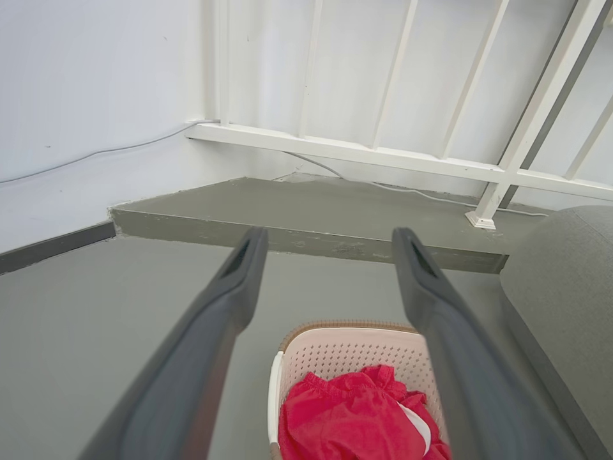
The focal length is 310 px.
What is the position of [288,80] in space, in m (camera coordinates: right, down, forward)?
(-0.051, -0.424, 0.869)

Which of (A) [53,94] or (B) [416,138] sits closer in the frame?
(A) [53,94]

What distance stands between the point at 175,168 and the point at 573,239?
0.869 m

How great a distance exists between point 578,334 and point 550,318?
0.180 ft

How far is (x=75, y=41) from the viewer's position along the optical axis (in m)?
0.530

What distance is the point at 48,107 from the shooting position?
21.92 inches

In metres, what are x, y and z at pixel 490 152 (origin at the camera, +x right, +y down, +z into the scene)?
(0.594, -0.252, 0.971)

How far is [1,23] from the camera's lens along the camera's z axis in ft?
1.486

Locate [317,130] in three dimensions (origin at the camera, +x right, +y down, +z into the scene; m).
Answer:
(0.030, -0.286, 0.885)

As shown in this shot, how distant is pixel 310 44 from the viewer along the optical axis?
0.674 metres

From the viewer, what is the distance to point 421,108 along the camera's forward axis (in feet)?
2.712

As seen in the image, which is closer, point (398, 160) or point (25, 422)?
point (25, 422)

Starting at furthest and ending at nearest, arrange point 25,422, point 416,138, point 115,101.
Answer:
1. point 416,138
2. point 115,101
3. point 25,422

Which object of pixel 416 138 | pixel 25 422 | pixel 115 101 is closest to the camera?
pixel 25 422

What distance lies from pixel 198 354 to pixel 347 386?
49.5cm

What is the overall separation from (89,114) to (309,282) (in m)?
0.574

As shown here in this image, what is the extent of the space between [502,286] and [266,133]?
2.138 feet

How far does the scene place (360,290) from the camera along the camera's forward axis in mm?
742

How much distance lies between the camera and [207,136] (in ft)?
2.525

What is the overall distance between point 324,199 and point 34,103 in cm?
67.8

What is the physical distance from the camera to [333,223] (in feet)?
2.712

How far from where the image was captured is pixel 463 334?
0.218 feet

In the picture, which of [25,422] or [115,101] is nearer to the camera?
[25,422]
